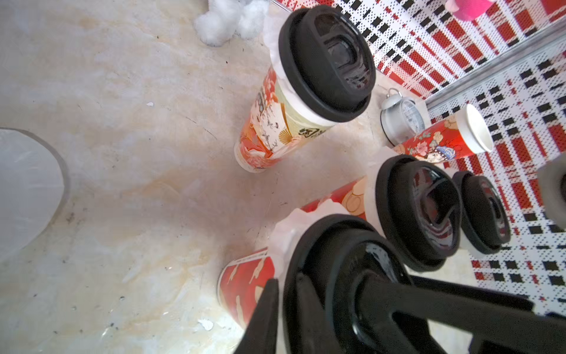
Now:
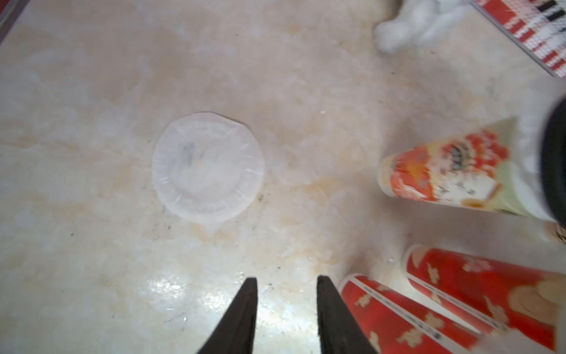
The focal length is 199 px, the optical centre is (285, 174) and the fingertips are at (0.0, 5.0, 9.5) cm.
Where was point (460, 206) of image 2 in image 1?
[287, 147]
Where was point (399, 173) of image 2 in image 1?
[242, 142]
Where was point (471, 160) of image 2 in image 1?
[265, 96]
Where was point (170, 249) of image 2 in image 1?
out of view
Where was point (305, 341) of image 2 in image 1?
out of view
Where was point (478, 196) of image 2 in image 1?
[281, 126]
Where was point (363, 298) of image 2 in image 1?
[233, 271]
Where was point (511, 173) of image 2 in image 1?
[281, 88]
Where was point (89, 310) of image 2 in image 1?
out of view
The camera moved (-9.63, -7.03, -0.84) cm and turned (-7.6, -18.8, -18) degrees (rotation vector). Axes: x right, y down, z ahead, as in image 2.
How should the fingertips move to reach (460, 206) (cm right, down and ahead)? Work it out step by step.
Match in image 1: (287, 147)
Lens distortion: small
With the camera's turn undone = (287, 147) rotated by (7.6, 18.8, 18) degrees = (369, 130)
Shift in x = 369 - 460 = -91 px
Pixels from centre = 369 - 285 = 84 px
Depth = (focal length * move right - pixels from centre * move ahead) / shift = (199 * (-9.63) - 84 * (-0.84)) / (-91) = (-1916.37 - (-70.56)) / (-91) = -1845.81 / (-91) = 20.3 cm
Right of the camera ≈ 17.8 cm
Down from the camera ≈ 3.0 cm
Offset = (right, down, depth) - fingertips = (17.8, 3.0, 20.3) - (0.0, 5.0, 9.5) = (17.8, -2.0, 10.8) cm
If I closed now, would that point be between the fingertips? no
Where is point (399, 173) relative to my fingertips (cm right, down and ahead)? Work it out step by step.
Match in image 1: (242, 142)
Lens distortion: small
With the camera's turn undone = (242, 142) rotated by (7.6, 18.8, 18) degrees = (323, 113)
Shift in x = 323 - 399 = -76 px
Pixels from centre = 323 - 285 = 38 px
Depth = (focal length * move right - pixels from centre * move ahead) / shift = (199 * (-9.63) - 38 * (-0.84)) / (-76) = (-1916.37 - (-31.92)) / (-76) = -1884.45 / (-76) = 24.8 cm
Right of the camera ≈ 14.0 cm
Down from the camera ≈ -0.1 cm
Offset = (right, down, depth) - fingertips = (14.0, -0.1, 24.8) - (0.0, 5.0, 9.5) = (14.0, -5.1, 15.3) cm
If I closed now, would that point be between the fingertips? no
